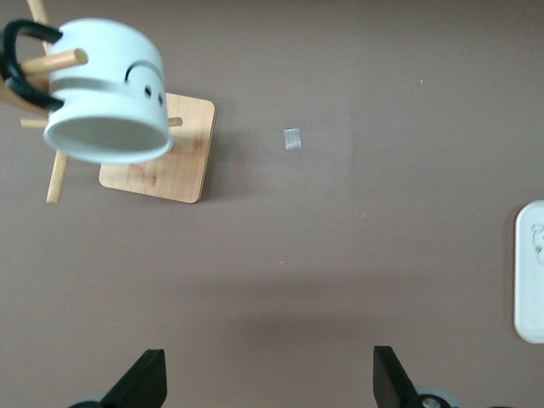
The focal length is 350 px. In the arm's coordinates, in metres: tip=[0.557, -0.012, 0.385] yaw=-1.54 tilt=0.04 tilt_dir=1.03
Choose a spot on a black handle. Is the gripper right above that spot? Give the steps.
Black handle: pixel (47, 32)
Going straight down, the gripper lands at: (296, 245)
Error right in the picture ≈ -0.166 m
Error up in the picture ≈ 0.197 m
Picture right, in the arm's axes = (cos(yaw), sin(yaw)) = (cos(-1.54), sin(-1.54)) = (0.031, -1.000)
Picture up, in the arm's axes = (-sin(yaw), cos(yaw)) = (1.000, 0.031)
Move = error right · picture right + error up · picture up = -0.166 · (0.031, -1.000) + 0.197 · (1.000, 0.031) = (0.192, 0.172) m
Target = tip + move = (0.557, -0.012) + (0.192, 0.172) = (0.749, 0.160) m
Length of the move = √(0.192² + 0.172²) = 0.258 m
Lined up (within 0.02 m)? 0.258 ≥ 0.02, so no
